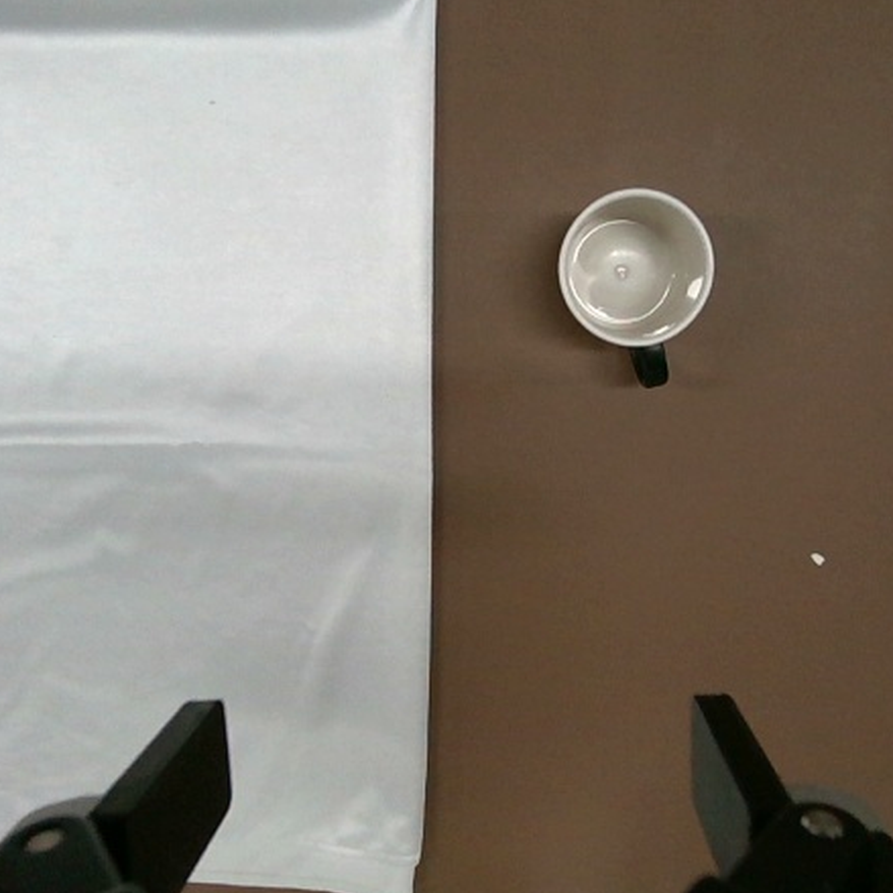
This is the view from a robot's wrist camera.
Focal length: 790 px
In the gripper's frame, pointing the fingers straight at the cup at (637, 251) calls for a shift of 10.3 cm to the right and 13.4 cm up.
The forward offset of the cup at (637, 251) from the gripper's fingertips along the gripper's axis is 41.3 cm.
